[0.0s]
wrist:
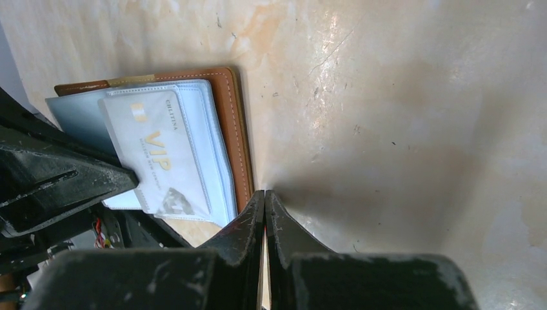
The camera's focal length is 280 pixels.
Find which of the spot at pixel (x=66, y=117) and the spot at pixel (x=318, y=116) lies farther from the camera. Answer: The spot at pixel (x=66, y=117)
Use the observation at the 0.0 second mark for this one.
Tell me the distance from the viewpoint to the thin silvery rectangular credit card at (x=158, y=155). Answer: Roughly 17.6 cm
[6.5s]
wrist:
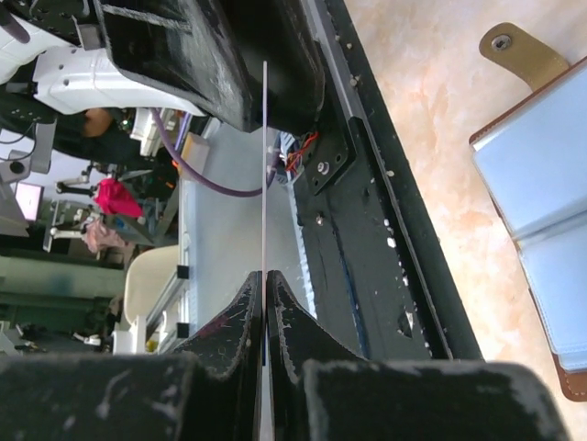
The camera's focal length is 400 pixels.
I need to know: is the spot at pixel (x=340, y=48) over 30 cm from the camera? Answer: Yep
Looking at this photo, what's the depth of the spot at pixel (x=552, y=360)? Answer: Roughly 20.8 cm
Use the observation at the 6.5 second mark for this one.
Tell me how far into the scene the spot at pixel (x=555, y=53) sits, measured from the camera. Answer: Roughly 22.8 cm
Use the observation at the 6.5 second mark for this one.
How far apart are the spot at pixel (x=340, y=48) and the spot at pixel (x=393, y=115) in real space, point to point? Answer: Roughly 14.4 cm
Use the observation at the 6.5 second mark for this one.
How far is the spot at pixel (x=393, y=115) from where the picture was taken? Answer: Roughly 35.0 cm
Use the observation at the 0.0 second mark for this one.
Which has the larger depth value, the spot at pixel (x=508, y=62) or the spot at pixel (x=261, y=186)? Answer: The spot at pixel (x=261, y=186)
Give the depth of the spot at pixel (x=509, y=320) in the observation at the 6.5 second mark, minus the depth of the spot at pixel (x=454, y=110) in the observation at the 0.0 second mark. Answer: 14.7 cm
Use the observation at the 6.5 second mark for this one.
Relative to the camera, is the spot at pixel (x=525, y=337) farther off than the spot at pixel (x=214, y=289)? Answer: Nope
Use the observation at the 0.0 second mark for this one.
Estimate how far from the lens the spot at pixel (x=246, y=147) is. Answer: Roughly 15.0 cm
